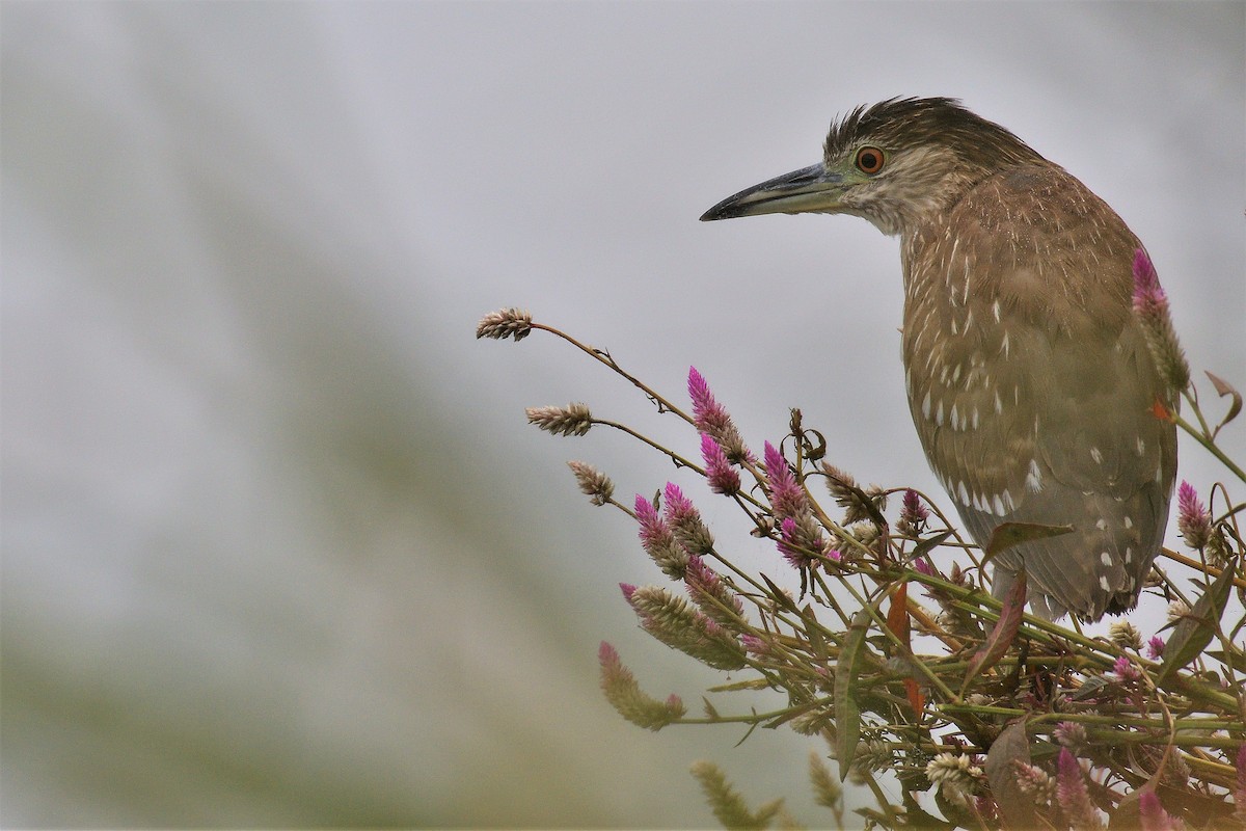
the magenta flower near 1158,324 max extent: 2.5 in
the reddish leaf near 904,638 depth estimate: 31.2 in
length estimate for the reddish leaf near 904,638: 2.4 in
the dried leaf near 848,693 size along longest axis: 3.0 in
